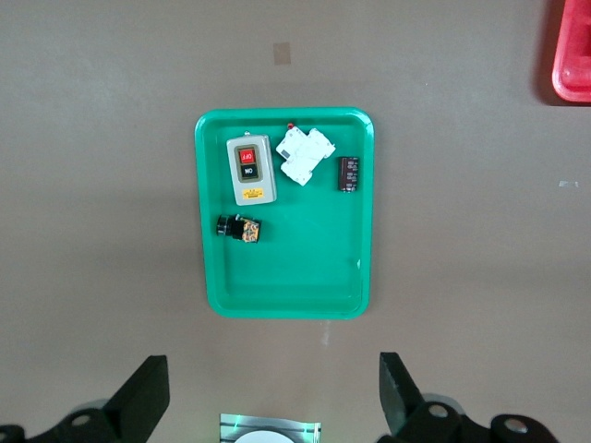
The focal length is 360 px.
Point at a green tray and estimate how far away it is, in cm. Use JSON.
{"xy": [212, 277], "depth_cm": 57.8}
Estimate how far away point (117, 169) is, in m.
0.574
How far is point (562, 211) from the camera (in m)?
0.552
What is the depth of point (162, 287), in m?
0.621
